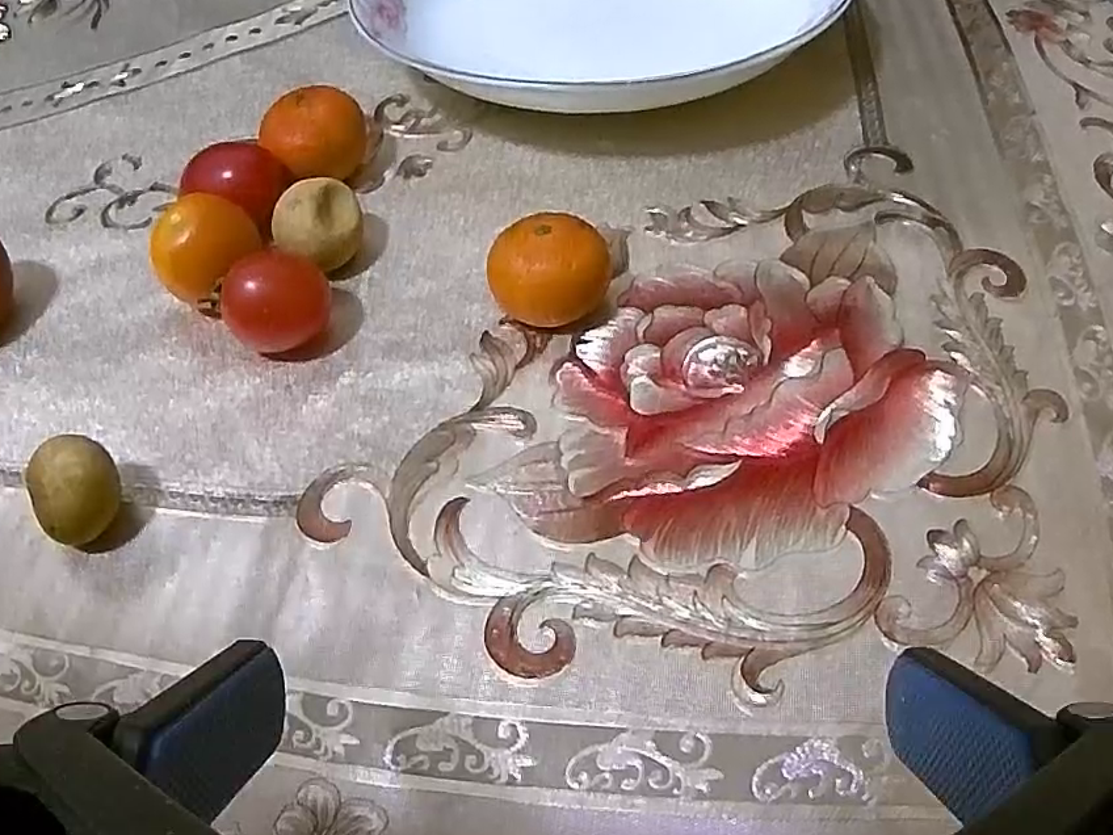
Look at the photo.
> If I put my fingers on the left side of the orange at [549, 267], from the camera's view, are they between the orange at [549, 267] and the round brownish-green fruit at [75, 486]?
yes
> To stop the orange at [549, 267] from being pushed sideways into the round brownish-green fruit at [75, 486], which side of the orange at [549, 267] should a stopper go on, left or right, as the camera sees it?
left
